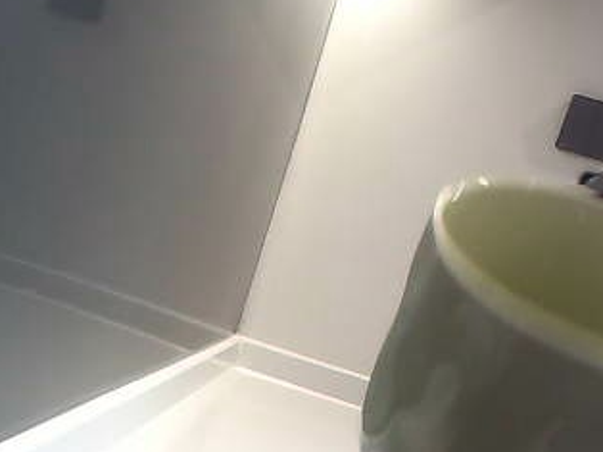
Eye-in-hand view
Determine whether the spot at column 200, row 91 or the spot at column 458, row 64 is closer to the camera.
The spot at column 200, row 91.
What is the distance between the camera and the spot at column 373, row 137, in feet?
4.6 feet.
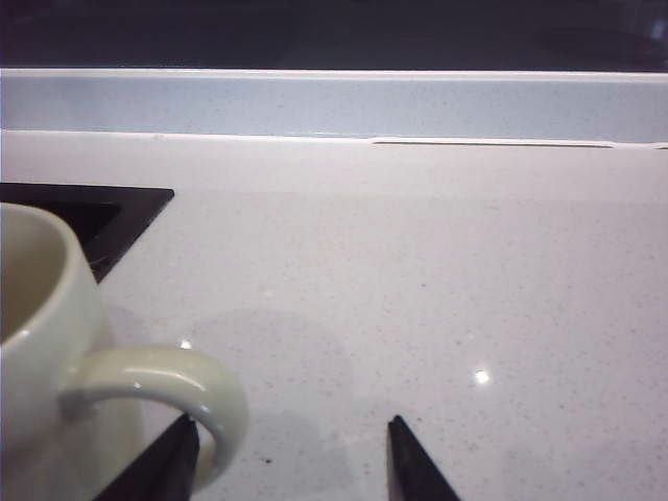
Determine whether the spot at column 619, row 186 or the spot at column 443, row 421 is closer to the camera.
The spot at column 443, row 421.
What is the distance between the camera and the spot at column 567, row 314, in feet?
0.7 feet.
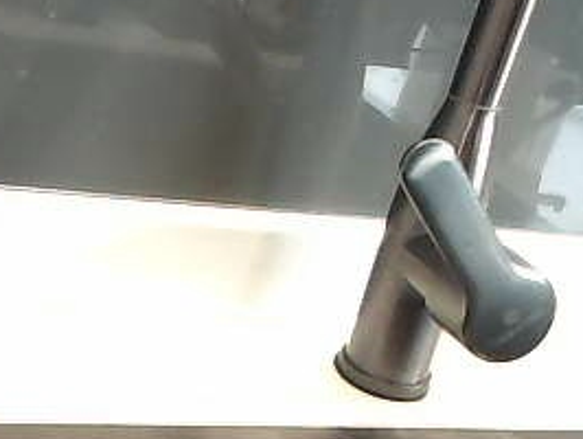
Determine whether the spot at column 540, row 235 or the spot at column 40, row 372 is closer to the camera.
The spot at column 40, row 372.
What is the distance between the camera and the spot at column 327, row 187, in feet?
1.8 feet.
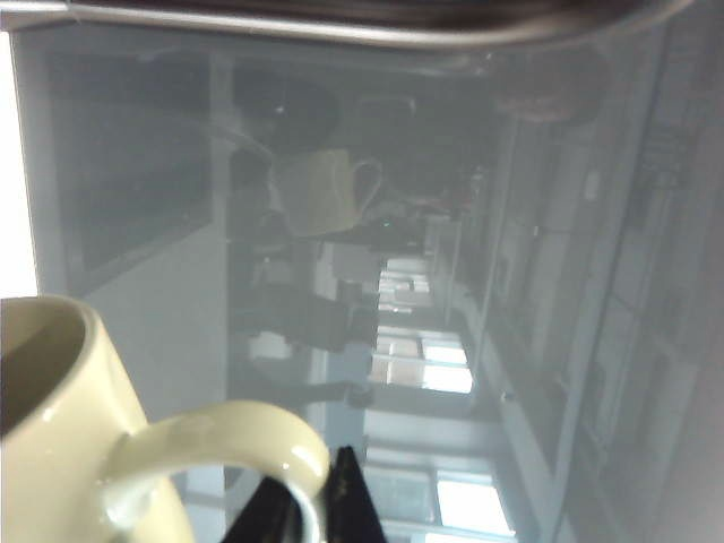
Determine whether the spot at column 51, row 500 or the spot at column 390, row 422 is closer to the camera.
The spot at column 51, row 500.
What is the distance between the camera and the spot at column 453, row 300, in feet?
1.2 feet.
